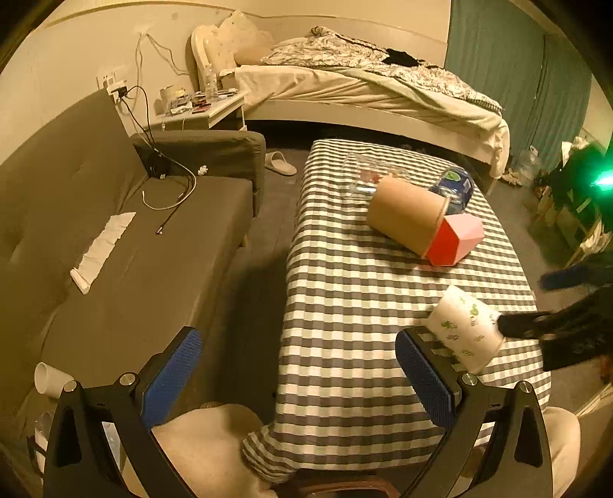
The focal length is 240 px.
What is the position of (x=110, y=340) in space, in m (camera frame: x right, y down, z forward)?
(-0.425, 0.178, 0.386)

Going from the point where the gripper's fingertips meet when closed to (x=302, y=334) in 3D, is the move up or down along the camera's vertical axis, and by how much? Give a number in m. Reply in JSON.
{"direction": "down", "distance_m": 0.035}

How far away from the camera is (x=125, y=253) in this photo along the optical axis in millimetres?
533

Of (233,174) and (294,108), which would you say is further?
(294,108)

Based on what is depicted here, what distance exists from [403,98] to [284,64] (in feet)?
2.424

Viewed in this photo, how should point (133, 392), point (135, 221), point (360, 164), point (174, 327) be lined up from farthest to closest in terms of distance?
point (135, 221)
point (174, 327)
point (360, 164)
point (133, 392)

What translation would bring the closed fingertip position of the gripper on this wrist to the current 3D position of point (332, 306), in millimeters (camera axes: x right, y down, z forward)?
(36, 12, 110)

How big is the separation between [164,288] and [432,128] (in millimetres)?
1544

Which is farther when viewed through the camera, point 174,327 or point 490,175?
point 490,175

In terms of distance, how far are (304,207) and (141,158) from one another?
805 mm

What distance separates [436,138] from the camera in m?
1.134

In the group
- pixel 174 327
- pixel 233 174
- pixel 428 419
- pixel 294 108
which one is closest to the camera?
pixel 428 419

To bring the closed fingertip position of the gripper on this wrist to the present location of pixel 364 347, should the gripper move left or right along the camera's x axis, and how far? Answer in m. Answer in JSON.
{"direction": "right", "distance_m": 0.064}

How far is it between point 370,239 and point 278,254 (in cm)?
65.7

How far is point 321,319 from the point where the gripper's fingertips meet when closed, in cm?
10.6

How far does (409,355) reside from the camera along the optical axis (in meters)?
0.092

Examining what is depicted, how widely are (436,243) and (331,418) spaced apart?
0.761ft

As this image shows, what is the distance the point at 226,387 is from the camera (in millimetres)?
619

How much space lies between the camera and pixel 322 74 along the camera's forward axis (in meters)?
1.016

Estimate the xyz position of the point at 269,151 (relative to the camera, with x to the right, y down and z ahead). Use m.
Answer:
(-0.184, -0.724, 1.421)

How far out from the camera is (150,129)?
817mm

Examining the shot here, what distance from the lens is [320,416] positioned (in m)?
0.173

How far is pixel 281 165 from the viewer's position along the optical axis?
4.211ft

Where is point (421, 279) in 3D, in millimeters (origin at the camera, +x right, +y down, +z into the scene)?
(152, 22, 261)

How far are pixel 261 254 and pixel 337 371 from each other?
0.760 m

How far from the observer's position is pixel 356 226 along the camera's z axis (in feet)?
1.022

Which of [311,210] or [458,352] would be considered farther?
[311,210]
